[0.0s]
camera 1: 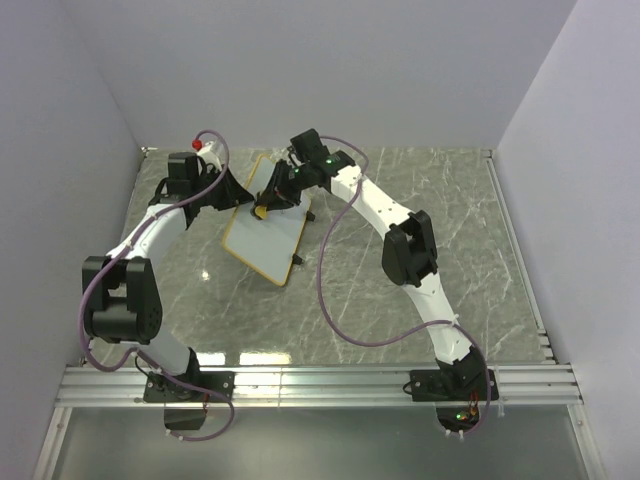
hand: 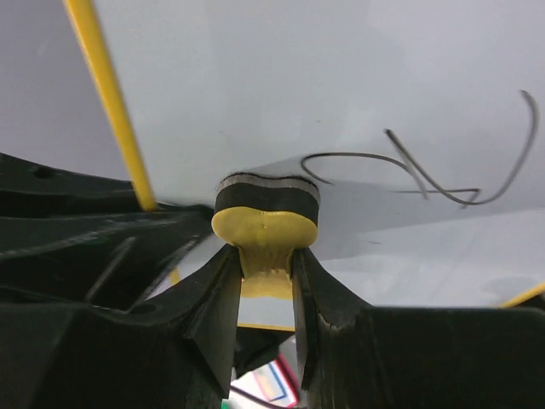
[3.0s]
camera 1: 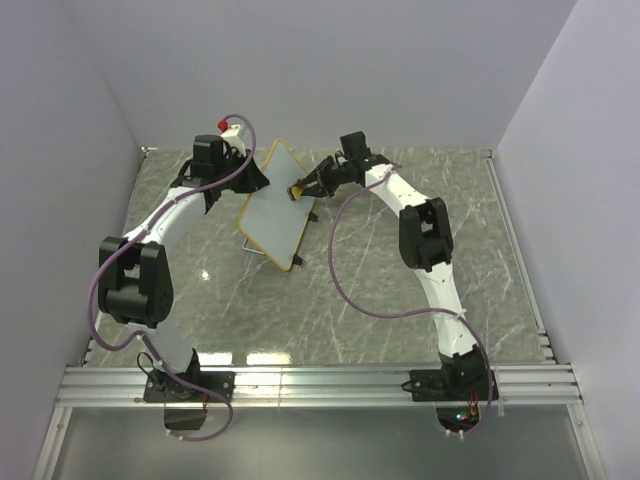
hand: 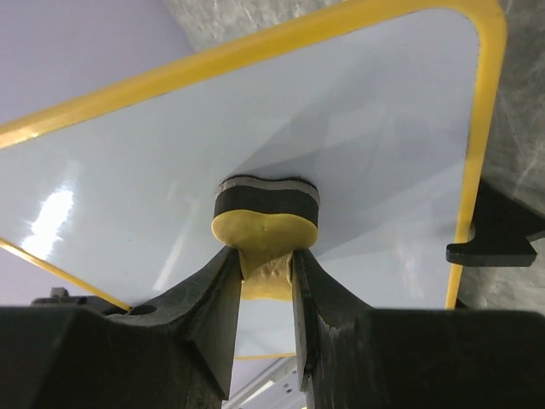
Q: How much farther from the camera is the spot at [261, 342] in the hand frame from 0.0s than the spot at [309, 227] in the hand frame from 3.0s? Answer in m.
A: 0.364
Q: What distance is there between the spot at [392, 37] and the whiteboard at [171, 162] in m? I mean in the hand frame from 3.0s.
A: 0.081
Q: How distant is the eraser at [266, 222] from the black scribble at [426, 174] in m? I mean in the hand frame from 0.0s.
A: 0.062
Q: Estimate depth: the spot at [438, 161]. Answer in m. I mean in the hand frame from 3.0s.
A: 0.116
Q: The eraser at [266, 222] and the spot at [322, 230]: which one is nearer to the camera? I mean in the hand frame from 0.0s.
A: eraser at [266, 222]
